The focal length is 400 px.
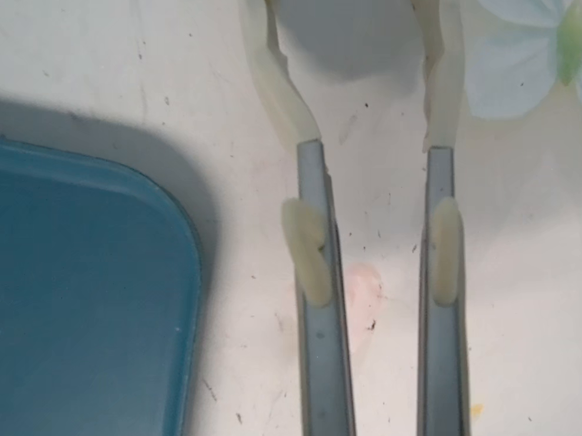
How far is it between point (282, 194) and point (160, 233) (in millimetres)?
45

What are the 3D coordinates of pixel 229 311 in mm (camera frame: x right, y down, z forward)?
(-21, 34, 158)

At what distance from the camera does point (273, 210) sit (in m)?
0.16

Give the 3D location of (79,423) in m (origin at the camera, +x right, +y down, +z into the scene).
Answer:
(-0.072, 0.069, 0.159)

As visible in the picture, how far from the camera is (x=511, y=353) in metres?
0.15

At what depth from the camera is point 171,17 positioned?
0.16m

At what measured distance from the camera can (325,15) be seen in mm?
152

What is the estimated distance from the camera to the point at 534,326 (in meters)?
0.15

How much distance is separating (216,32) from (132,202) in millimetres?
64

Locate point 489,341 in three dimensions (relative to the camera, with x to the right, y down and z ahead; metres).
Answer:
(0.083, 0.049, 0.151)

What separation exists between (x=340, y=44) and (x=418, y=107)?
0.04 m

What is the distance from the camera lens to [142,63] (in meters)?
0.16

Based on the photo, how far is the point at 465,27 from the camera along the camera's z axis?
0.490 feet

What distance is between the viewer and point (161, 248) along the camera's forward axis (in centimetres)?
15.6

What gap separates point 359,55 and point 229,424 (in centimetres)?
14.1

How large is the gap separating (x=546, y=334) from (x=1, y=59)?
0.22 meters

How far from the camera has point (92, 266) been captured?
0.16 meters
